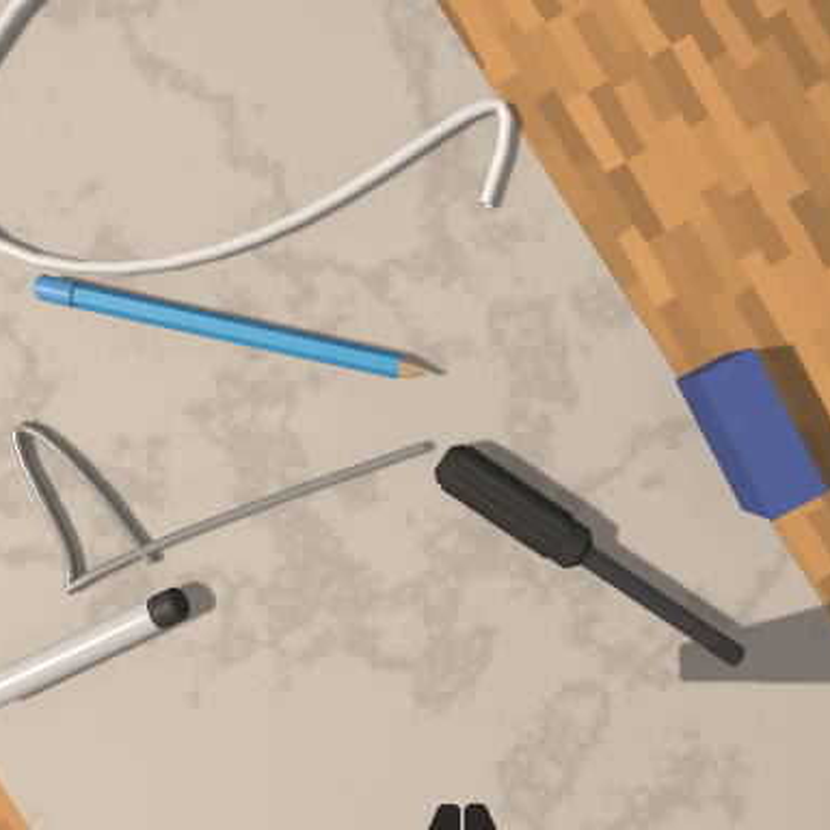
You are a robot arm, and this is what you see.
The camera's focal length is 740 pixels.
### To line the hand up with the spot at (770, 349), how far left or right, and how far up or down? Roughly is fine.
Right 10 cm / up 11 cm

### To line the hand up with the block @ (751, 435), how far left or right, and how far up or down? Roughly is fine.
Right 9 cm / up 9 cm

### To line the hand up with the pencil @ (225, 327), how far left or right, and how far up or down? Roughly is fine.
Left 8 cm / up 12 cm

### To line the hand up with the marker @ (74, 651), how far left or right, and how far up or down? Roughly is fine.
Left 12 cm / up 2 cm

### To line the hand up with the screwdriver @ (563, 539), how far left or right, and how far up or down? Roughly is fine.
Right 3 cm / up 5 cm

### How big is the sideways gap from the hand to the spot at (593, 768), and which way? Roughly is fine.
Right 4 cm

